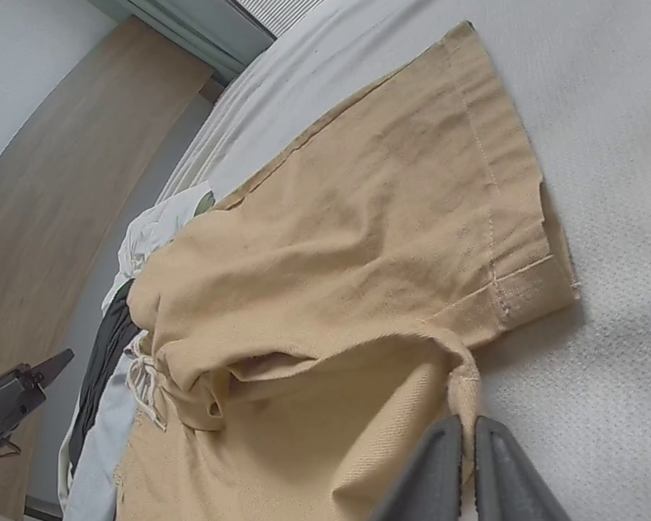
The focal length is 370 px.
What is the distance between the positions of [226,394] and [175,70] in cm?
141.6

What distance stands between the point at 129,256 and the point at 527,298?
0.693 meters

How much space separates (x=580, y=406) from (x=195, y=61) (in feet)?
5.214

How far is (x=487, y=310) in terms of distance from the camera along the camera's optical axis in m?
0.104

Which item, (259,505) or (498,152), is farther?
(259,505)

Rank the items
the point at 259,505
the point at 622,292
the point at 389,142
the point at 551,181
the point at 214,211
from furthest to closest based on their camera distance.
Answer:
the point at 214,211, the point at 389,142, the point at 259,505, the point at 551,181, the point at 622,292

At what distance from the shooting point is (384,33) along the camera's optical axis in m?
0.347

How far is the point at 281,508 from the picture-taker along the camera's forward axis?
156mm

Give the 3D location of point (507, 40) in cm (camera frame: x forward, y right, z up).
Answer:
(17.9, 10.0, 13.3)

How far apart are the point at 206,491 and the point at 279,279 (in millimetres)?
140

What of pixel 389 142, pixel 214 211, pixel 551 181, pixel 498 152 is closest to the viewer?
pixel 551 181

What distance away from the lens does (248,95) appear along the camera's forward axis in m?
0.824

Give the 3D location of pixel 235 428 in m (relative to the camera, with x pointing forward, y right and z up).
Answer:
(0.222, -0.058, -0.098)

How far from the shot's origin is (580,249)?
9.6 cm

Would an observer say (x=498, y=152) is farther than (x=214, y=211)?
No

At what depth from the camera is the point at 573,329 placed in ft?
0.292

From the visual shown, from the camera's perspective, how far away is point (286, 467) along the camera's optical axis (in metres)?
0.166

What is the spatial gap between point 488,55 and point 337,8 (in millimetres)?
651

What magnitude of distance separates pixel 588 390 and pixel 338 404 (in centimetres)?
9.6

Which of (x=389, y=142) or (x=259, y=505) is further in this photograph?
(x=389, y=142)

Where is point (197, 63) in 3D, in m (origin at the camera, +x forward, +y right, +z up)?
(1.344, -0.529, 0.717)

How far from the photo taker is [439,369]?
4.07 inches

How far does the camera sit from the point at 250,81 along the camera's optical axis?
959 millimetres
